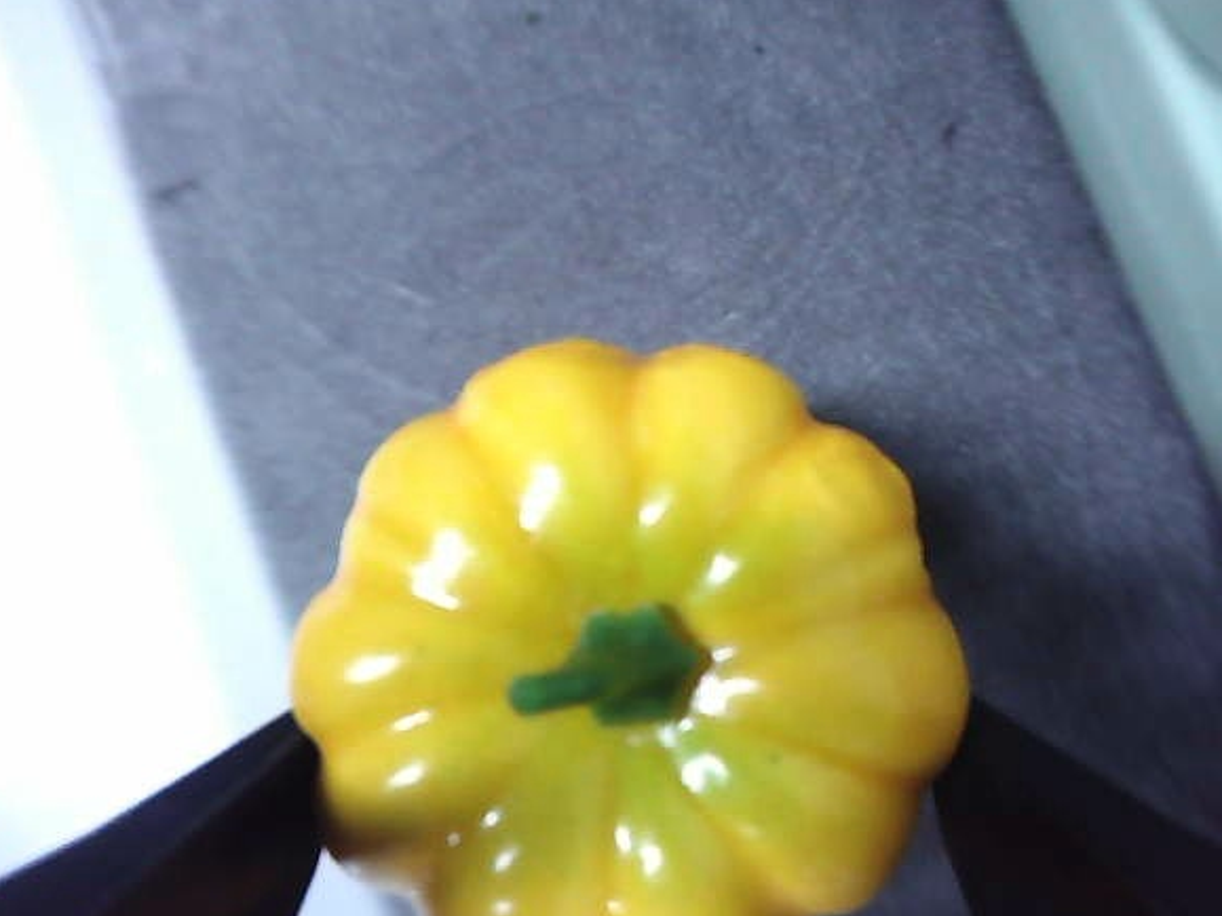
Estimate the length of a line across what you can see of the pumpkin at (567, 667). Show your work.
Actual size ~ 7.1 cm
Edges: (293, 653), (968, 688)
Size in the image = sqrt((968 - 293)**2 + (688 - 653)**2) = 676 px
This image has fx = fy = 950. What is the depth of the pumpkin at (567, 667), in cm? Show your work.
Depth = focal length * actual size / size in the image = 950 * 7.1 / 676 = 10.0 cm
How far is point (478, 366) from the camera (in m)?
0.171
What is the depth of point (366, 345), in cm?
17.4
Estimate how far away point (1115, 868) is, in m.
0.079
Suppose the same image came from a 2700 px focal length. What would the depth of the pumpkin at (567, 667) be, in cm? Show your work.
Depth = focal length * actual size / size in the image = 2700 * 7.1 / 676 = 28.4 cm
